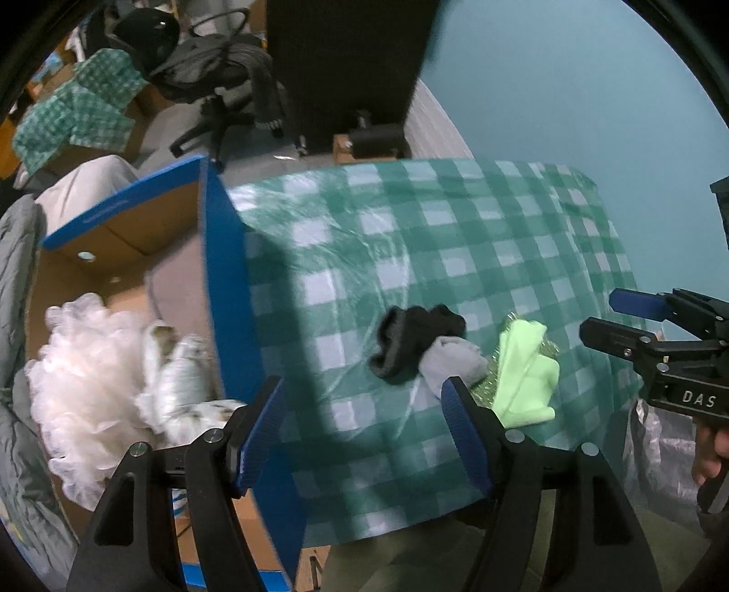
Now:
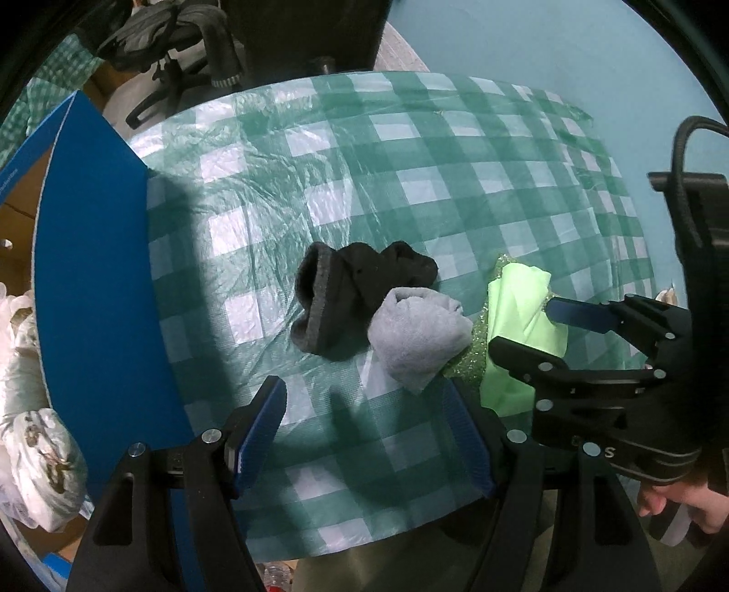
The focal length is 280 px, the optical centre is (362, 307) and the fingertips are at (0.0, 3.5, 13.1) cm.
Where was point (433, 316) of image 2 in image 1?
[463, 356]
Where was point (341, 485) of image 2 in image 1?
[390, 477]
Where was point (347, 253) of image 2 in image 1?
[412, 313]
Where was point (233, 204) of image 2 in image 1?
[322, 267]
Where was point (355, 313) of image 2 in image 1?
[415, 353]
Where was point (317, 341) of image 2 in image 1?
[390, 371]
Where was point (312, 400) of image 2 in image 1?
[375, 411]
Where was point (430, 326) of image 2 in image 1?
[461, 362]
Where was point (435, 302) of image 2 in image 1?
[464, 346]
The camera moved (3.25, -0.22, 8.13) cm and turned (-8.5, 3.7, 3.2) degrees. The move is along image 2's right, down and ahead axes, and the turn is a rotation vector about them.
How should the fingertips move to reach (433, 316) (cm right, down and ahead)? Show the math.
Same point in image 1: (463, 356)
Lens distortion: too large to triangulate
Depth by eye ≈ 13.7 cm
Right of the camera = (x - centre x) × depth / focal length = (433 - 362) × 13.7 / 280 = 3.5 cm
Down from the camera = (y - centre y) × depth / focal length = (316 - 307) × 13.7 / 280 = 0.4 cm
Offset = (right, down, depth) - fingertips = (3.5, 0.4, 13.7) - (0.0, 3.5, 13.1) = (3.5, -3.1, 0.6) cm
If I closed now, would that point be between the fingertips? no
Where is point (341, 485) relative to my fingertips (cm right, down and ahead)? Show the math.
Same point in image 1: (390, 477)
Lens distortion: large, but it mostly cancels out here
Corrected for the turn = (390, 477) rotated by (8.5, -3.7, -3.2) degrees = (378, 423)
Disparity in y = 423 - 485 = -62 px
Pixels from centre = 423 - 307 = 116 px
Depth = (focal length × move down - pixels from centre × move ahead) / disparity = (280 × (-0.22) - 116 × 8.13) / (-62) = (-61.6 - 943.08) / (-62) = -1004.68 / (-62) = 16.2 cm
Right of the camera ≈ -1.4 cm
Down from the camera ≈ 12.2 cm
Offset = (right, down, depth) - fingertips = (-1.4, 12.2, 16.2) - (0.0, 3.5, 13.1) = (-1.4, 8.7, 3.1) cm
If I closed now, would that point be between the fingertips? no
